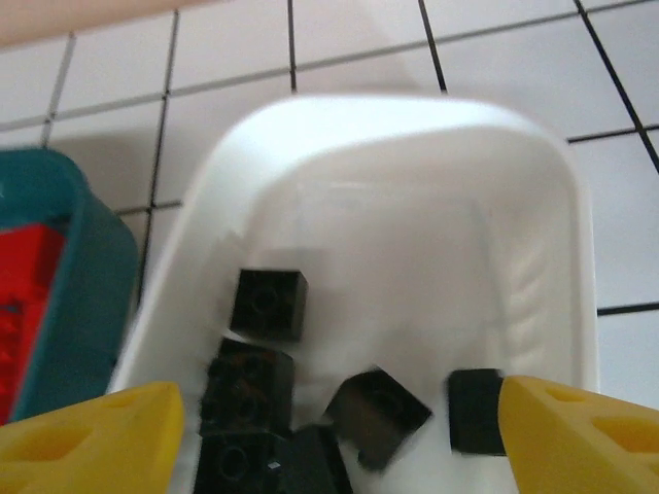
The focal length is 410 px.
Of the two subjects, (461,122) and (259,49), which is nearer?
(461,122)

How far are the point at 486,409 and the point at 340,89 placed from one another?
0.217 metres

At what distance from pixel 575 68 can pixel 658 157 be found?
0.076 meters

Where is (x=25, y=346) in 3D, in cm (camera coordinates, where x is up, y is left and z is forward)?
(-4.9, 15.8, 20.9)

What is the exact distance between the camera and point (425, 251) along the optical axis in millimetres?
217

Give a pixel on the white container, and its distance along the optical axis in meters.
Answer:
[412, 186], 0.226 meters

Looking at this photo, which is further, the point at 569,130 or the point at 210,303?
the point at 569,130

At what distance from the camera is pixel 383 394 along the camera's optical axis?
171mm

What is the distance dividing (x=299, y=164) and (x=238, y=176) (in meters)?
0.038

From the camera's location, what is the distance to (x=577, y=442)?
6.5 cm

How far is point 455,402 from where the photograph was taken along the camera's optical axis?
0.168m

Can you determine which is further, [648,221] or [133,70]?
[133,70]

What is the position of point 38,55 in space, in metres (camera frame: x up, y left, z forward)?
(0.174, 0.258, 0.357)

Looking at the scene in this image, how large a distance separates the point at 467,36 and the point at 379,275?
18.6 centimetres

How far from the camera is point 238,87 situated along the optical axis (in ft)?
0.973

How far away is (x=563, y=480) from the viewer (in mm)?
69

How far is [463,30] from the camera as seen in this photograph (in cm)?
28.1

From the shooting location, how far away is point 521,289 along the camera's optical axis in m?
0.191
